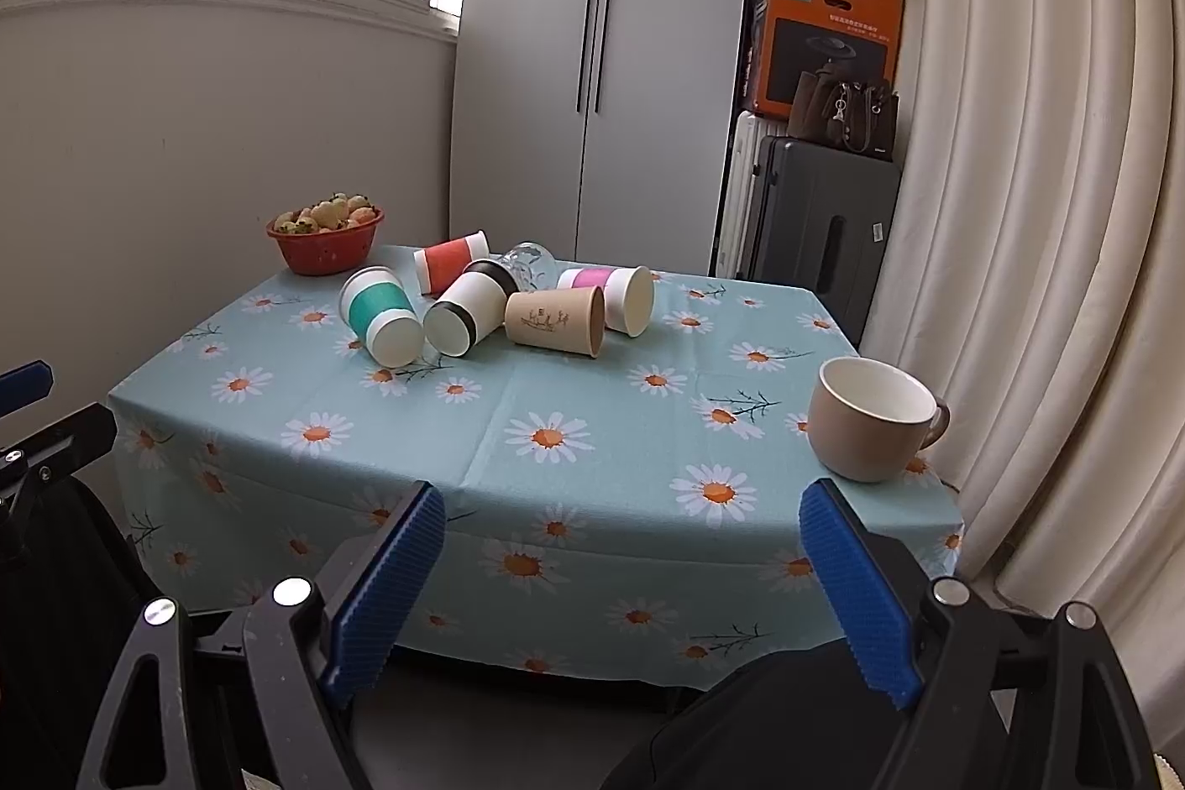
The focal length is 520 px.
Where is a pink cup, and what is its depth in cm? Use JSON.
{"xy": [626, 286], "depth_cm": 52.6}
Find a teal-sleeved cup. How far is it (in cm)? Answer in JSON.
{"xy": [374, 306], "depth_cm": 44.2}
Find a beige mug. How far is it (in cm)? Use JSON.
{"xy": [869, 415], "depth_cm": 32.3}
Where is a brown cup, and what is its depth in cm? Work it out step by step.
Position in the image: (566, 321)
Opposite edges: (555, 290), (555, 348)
Size in pixels = 348 − 290 = 58 px
True size ≈ 5.6 cm
Depth = focal length × true size ÷ size in pixels = 520 × 5.6 ÷ 58 = 50.2 cm
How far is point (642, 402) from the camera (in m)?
0.446
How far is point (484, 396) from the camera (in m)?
0.429
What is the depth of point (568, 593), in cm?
36.0
